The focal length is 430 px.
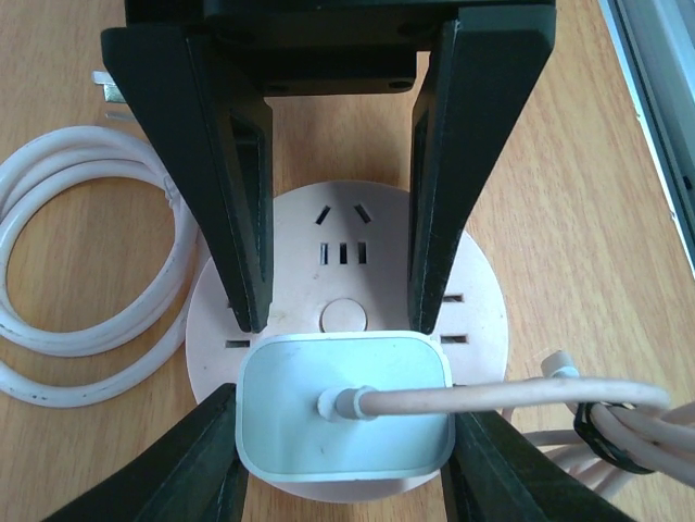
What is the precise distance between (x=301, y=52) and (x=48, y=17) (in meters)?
0.18

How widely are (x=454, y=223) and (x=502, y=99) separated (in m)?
0.03

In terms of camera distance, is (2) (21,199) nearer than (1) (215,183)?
No

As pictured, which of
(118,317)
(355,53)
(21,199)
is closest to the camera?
(355,53)

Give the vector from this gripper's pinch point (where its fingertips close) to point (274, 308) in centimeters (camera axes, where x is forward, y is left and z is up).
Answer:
(3.9, 2.3, 1.8)

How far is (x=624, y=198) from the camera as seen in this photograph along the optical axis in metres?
0.17

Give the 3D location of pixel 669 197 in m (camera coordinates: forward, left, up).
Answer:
(0.191, -0.148, 0.027)

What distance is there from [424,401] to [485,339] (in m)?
0.07

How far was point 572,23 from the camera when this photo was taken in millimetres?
207

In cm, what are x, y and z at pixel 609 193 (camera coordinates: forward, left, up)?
(17.6, -11.1, 2.7)

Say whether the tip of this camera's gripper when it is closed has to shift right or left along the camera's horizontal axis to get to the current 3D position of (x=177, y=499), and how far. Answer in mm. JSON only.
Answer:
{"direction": "left", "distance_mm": 23}

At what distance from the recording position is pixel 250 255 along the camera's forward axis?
4.41 inches

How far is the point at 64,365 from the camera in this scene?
0.16 m

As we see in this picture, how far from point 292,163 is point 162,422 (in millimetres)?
114

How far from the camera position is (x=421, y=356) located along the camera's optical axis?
0.09 m

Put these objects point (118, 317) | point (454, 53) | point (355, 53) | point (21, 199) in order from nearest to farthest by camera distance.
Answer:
point (454, 53), point (355, 53), point (118, 317), point (21, 199)

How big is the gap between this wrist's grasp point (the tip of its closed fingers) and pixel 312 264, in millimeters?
55

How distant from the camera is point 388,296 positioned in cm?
13.5

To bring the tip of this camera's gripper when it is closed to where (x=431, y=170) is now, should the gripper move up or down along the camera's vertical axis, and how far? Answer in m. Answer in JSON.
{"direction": "up", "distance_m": 0.053}

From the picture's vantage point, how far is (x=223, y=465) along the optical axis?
7.3 centimetres

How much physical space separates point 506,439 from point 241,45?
0.329 feet

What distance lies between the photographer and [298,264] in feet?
0.46

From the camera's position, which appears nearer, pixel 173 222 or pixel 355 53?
pixel 355 53

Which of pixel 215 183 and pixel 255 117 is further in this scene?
pixel 255 117

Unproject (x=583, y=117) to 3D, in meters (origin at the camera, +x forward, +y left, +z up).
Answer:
(0.189, -0.107, 0.062)

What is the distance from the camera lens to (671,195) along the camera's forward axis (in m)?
0.19

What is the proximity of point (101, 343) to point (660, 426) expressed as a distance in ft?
0.55
